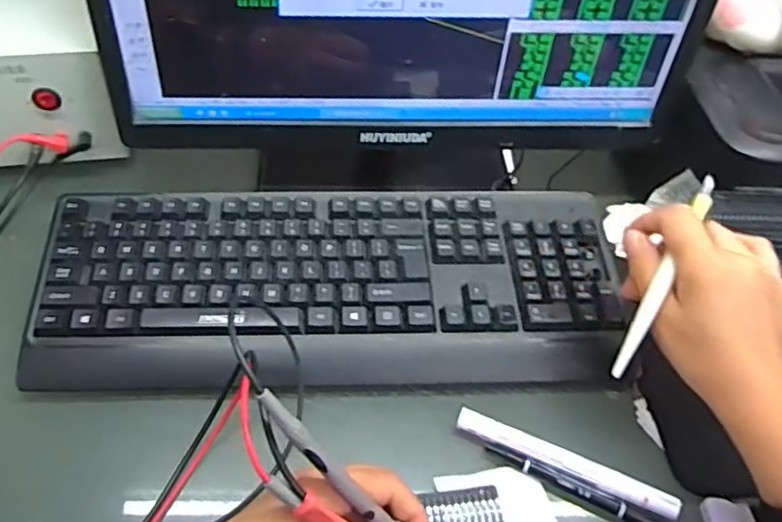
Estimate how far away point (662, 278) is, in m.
0.378
